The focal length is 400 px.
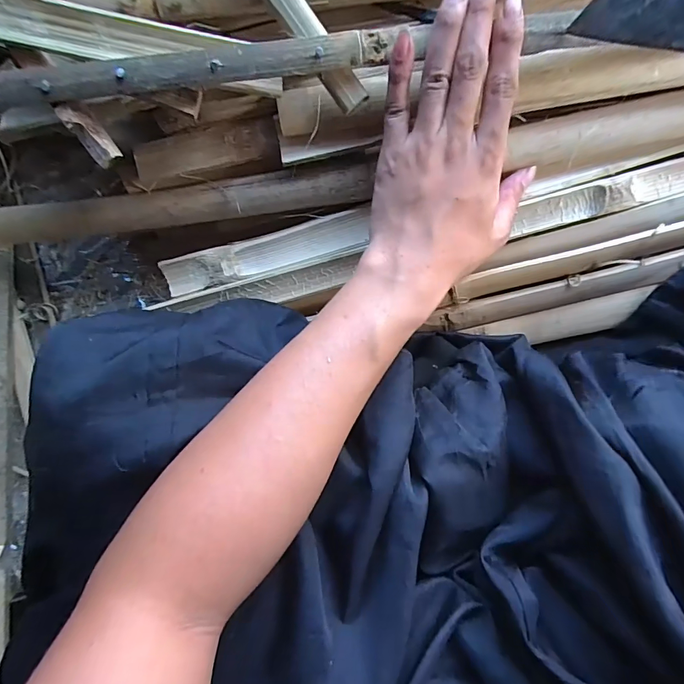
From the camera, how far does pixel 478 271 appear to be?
33.2cm

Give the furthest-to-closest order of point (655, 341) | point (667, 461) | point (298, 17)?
point (655, 341) → point (667, 461) → point (298, 17)

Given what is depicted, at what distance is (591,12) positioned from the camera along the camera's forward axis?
0.744 ft

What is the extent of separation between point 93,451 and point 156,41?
0.253 metres

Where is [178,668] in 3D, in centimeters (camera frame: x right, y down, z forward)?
(-7.4, 14.8, 18.3)

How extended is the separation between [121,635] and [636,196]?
1.378 ft

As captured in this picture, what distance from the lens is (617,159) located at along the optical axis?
295mm

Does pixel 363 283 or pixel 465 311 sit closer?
pixel 363 283

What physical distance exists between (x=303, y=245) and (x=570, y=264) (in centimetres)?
22.0

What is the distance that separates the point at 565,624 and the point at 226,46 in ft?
1.451

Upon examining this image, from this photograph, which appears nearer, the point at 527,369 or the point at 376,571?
the point at 376,571

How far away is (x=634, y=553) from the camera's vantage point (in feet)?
0.787

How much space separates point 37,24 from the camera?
242mm

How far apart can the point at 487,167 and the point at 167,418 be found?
0.255 metres

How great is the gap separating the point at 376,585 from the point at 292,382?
0.523 feet

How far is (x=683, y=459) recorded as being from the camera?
10.46 inches

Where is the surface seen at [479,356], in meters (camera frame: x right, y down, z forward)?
(0.113, 0.012, 0.332)

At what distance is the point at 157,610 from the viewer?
18.8 centimetres

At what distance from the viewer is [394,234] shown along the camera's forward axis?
0.261 metres

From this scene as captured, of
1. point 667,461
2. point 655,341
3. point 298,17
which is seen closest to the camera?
point 298,17

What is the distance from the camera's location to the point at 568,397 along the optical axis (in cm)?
28.3

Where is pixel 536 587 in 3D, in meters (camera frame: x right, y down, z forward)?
(0.142, 0.179, 0.294)

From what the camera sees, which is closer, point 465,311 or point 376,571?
point 376,571
